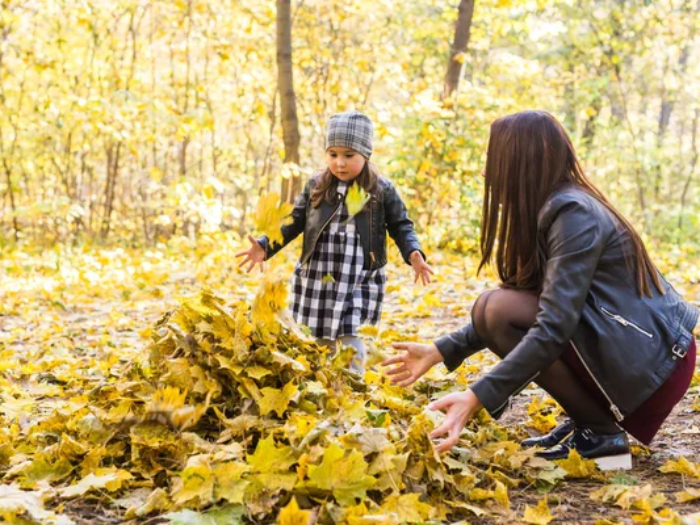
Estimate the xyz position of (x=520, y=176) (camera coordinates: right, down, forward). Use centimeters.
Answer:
(53, -27, 226)

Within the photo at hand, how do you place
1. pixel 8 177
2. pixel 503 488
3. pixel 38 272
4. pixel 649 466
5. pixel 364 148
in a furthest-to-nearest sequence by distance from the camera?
pixel 8 177, pixel 38 272, pixel 364 148, pixel 649 466, pixel 503 488

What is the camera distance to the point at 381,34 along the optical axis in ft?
37.7

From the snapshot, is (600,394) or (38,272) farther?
(38,272)

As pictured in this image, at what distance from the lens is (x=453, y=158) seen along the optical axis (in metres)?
8.62

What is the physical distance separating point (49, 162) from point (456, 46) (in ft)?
20.5

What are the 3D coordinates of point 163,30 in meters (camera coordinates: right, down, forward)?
(-2.49, -3.10, 9.61)

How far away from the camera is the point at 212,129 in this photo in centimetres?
796

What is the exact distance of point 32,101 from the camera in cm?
975

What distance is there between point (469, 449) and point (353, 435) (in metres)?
0.53

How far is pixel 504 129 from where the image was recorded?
7.43ft

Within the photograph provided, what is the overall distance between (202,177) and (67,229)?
2.32 metres

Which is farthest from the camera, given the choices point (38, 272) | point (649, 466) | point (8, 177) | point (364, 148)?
point (8, 177)

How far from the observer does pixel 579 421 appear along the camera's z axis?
230 centimetres

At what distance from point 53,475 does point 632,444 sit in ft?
6.10

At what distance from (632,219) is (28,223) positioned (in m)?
10.3

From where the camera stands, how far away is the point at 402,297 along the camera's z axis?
579cm

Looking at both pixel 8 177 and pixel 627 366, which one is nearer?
pixel 627 366

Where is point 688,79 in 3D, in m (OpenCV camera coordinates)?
(5.74, -3.10, 12.30)

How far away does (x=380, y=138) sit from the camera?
28.0 ft

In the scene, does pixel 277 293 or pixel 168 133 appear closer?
pixel 277 293

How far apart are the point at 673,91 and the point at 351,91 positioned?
19.2ft

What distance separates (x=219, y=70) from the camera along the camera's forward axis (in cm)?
1020
